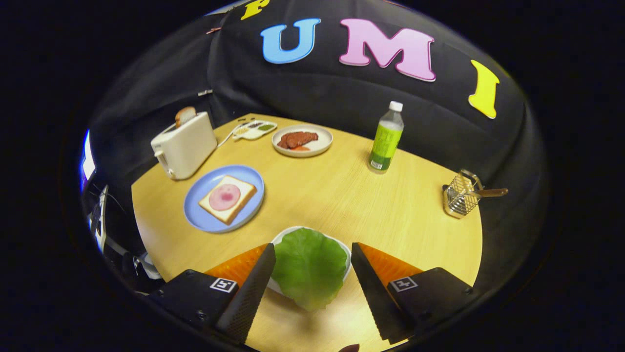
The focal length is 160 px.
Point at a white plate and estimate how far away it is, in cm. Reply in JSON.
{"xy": [318, 145], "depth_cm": 50.6}
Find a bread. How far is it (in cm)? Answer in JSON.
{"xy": [209, 203], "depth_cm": 28.2}
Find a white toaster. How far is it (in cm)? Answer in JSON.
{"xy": [183, 144], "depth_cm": 31.8}
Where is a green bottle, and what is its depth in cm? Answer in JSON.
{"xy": [391, 122], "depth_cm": 31.4}
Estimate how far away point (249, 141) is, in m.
0.545
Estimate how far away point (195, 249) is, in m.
0.224
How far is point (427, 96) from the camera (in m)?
0.386
